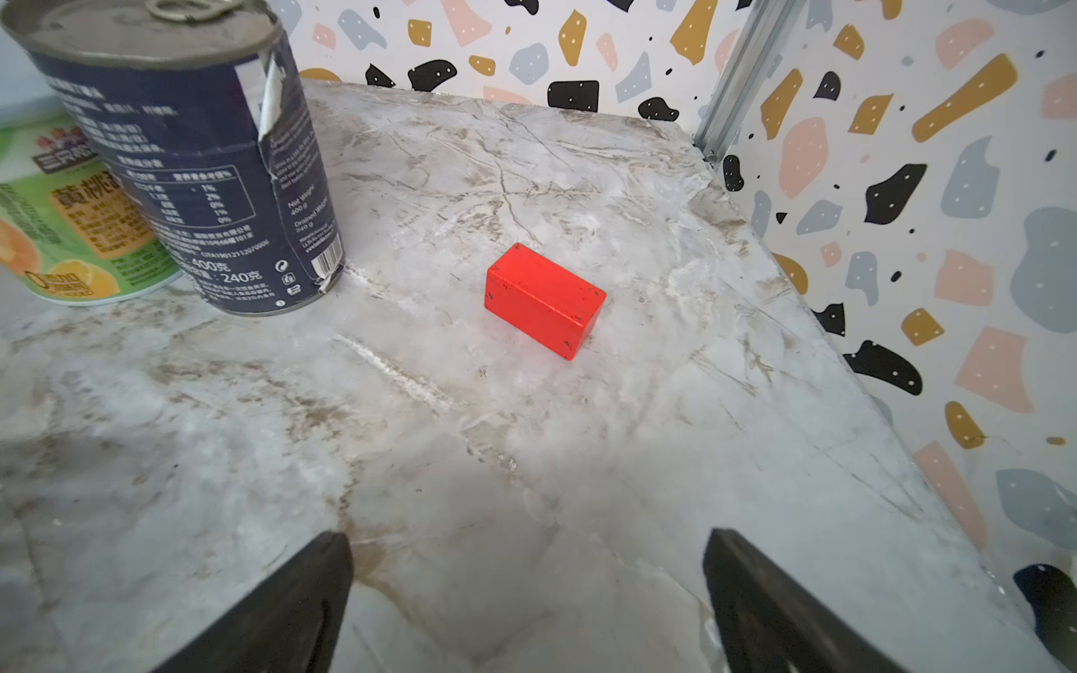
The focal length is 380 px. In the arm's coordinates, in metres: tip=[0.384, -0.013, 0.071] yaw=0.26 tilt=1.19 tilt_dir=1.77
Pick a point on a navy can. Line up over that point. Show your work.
Navy can: at (177, 87)
Where the gripper would land: (511, 593)
Error right in the picture ≈ -0.120 m
Error up in the picture ≈ 0.106 m
Picture right, in the arm's axes = (cos(yaw), sin(yaw)) = (cos(0.26), sin(0.26)) = (0.966, 0.257)
Picture up, in the arm's axes = (-sin(yaw), cos(yaw)) = (-0.257, 0.966)
Move = error right × picture right + error up × picture up = -0.120 × (0.966, 0.257) + 0.106 × (-0.257, 0.966) = (-0.143, 0.072) m
Goal = tip + move = (0.384, -0.013) + (-0.143, 0.072) = (0.241, 0.059) m
Distance to move = √((-0.143)² + 0.072²) = 0.160 m
Lined up before the move (within 0.02 m)? 0.160 ≥ 0.02, so no
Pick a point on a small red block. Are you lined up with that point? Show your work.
Small red block: at (536, 295)
Where the gripper would land: (511, 593)
Error right in the picture ≈ 0.006 m
Error up in the picture ≈ 0.114 m
Picture right, in the arm's axes = (cos(yaw), sin(yaw)) = (cos(0.26), sin(0.26)) = (0.966, 0.257)
Picture up, in the arm's axes = (-sin(yaw), cos(yaw)) = (-0.257, 0.966)
Move = error right × picture right + error up × picture up = 0.006 × (0.966, 0.257) + 0.114 × (-0.257, 0.966) = (-0.024, 0.112) m
Goal = tip + move = (0.384, -0.013) + (-0.024, 0.112) = (0.360, 0.099) m
Distance to move = √((-0.024)² + 0.112²) = 0.115 m
Lined up (within 0.02 m)? 0.115 ≥ 0.02, so no
